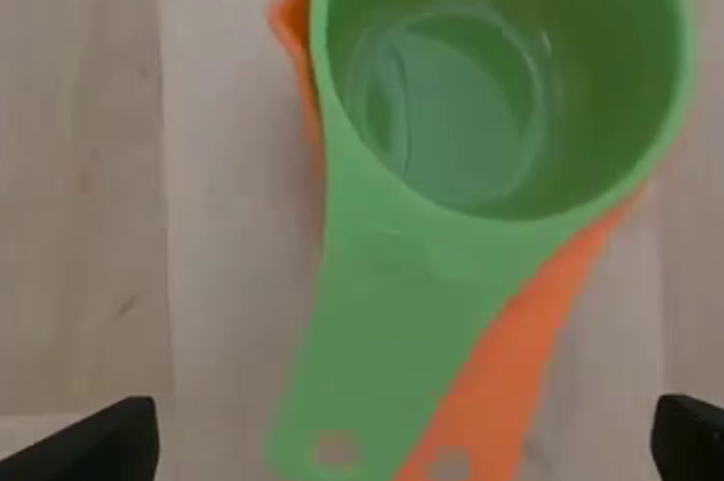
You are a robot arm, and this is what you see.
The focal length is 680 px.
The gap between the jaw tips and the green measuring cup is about 0.11 m.
